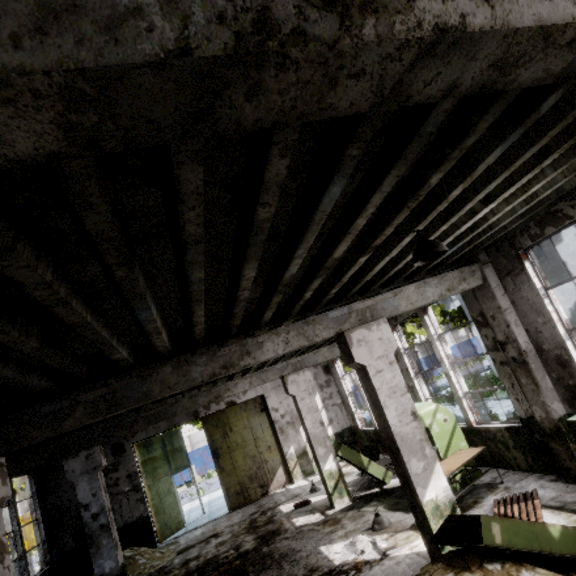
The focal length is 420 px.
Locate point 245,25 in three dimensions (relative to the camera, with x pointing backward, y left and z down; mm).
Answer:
(-927, 89, -575)

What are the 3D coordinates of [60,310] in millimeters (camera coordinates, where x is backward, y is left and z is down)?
(-3455, 1783, 184)

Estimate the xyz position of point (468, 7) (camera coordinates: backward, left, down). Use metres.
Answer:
(-1.09, -0.49, -0.75)

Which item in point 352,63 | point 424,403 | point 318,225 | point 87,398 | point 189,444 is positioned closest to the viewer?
point 352,63

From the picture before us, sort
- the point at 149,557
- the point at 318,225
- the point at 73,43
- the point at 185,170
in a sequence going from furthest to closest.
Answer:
the point at 149,557 → the point at 318,225 → the point at 185,170 → the point at 73,43

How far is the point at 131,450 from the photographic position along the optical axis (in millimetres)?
16881

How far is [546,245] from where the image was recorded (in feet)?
58.7

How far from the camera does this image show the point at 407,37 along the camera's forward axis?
104 centimetres

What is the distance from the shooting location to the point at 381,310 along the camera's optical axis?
7.33 meters

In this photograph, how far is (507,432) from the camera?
29.2 feet

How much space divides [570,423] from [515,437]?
351 centimetres

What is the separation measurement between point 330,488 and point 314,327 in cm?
700

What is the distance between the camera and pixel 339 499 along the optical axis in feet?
38.5

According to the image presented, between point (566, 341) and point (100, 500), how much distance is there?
11.1 metres

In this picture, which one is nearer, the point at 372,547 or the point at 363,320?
the point at 363,320

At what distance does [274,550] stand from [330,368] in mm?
9473

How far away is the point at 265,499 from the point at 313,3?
18192 mm

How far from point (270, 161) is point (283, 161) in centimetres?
9

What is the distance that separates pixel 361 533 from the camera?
29.8ft

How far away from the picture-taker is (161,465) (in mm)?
17917

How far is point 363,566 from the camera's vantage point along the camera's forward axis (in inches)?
297

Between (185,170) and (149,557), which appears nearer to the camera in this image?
(185,170)

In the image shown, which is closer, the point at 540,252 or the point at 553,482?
the point at 553,482
